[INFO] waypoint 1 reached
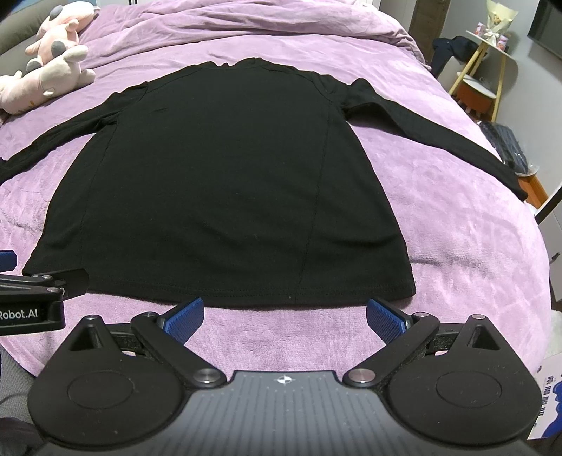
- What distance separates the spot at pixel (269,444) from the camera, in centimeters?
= 3.6
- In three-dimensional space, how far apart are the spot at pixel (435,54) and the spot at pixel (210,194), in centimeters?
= 262.1
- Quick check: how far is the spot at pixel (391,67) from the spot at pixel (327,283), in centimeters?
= 69.7
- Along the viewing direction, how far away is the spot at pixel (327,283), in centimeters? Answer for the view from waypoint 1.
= 23.7
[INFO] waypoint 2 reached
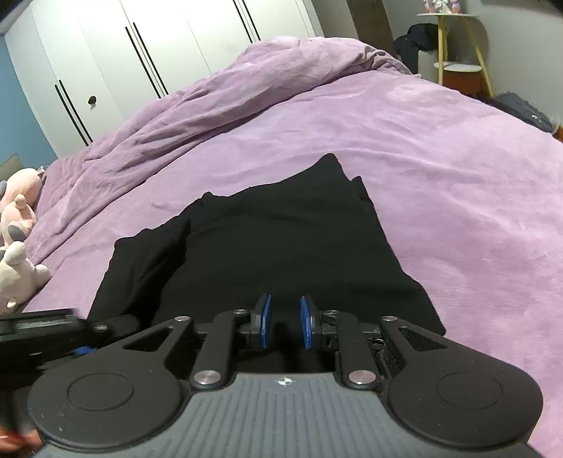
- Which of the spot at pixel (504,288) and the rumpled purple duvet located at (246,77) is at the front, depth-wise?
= spot at pixel (504,288)
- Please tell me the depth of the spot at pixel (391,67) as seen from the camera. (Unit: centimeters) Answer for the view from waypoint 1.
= 59.2
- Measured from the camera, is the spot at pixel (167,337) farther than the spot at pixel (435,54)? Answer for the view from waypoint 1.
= nope
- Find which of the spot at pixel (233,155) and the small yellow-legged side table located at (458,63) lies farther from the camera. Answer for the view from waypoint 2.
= small yellow-legged side table located at (458,63)
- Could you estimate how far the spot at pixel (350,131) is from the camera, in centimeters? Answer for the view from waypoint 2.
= 37.0
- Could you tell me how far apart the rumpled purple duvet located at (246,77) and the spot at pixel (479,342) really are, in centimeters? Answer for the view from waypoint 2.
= 76.8
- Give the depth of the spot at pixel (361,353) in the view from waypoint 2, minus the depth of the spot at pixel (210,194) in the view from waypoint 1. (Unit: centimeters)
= -21.2
